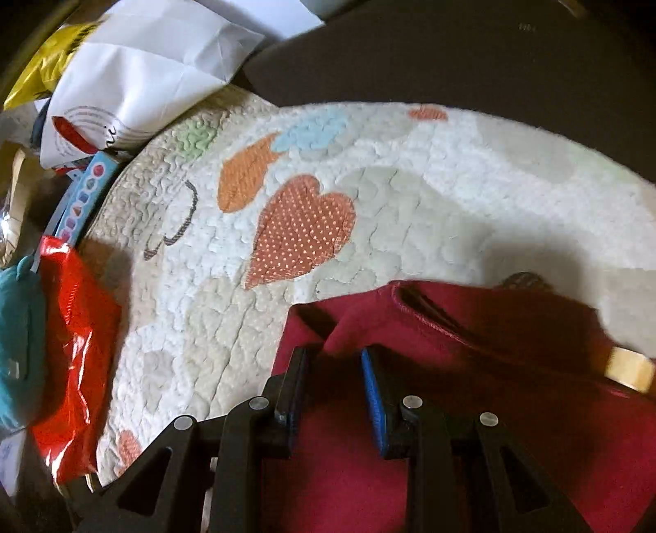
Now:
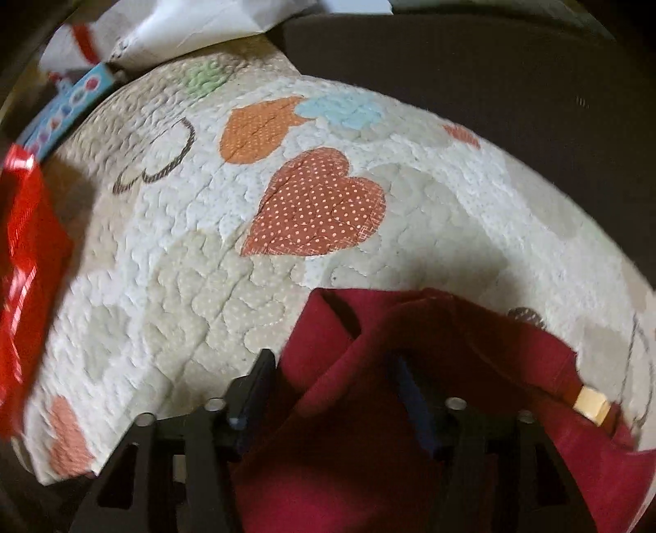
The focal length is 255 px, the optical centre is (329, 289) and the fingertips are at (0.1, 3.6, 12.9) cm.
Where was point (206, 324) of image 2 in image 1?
[228, 351]
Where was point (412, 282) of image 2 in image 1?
[389, 277]
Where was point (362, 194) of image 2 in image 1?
[333, 209]
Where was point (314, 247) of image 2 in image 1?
[299, 268]
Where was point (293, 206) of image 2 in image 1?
[279, 237]
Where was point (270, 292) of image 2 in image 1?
[270, 315]
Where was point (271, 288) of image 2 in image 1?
[271, 311]
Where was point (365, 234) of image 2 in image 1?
[340, 244]
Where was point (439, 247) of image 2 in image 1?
[411, 236]
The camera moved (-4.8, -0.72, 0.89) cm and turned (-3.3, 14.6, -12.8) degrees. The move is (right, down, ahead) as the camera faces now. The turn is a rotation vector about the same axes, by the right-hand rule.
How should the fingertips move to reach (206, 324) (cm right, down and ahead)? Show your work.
Match in image 1: (228, 351)
Lens distortion: small
Corrected for the turn = (228, 351) rotated by (3.3, -14.6, 12.8) degrees = (132, 309)
Disparity in x = 132 - 206 = -74 px
Pixels from centre = 132 - 329 = -197 px
Depth = (focal length × move right - pixels from centre × move ahead) / disparity = (255 × (-4.8) - (-197) × 0.89) / (-74) = (-1224 - (-175.33)) / (-74) = -1048.67 / (-74) = 14.2 cm
Right of the camera ≈ -7.5 cm
Down from the camera ≈ 2.2 cm
Offset = (right, down, depth) - fingertips = (-7.5, 2.2, 14.2) - (0.1, 3.6, 12.9) = (-7.6, -1.4, 1.3) cm
Is that point where the fingertips would close? no
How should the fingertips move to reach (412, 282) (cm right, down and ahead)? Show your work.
Match in image 1: (389, 277)
Lens distortion: small
Corrected for the turn = (389, 277) rotated by (3.3, -14.6, 12.8) degrees = (326, 269)
Disparity in x = 326 - 412 = -86 px
Pixels from centre = 326 - 329 = -3 px
Depth = (focal length × move right - pixels from centre × move ahead) / disparity = (255 × (-4.8) - (-3) × 0.89) / (-86) = (-1224 - (-2.67)) / (-86) = -1221.33 / (-86) = 14.2 cm
Right of the camera ≈ 4.8 cm
Down from the camera ≈ -0.4 cm
Offset = (right, down, depth) - fingertips = (4.8, -0.4, 14.2) - (0.1, 3.6, 12.9) = (4.7, -4.0, 1.3) cm
Is that point where the fingertips would close? no
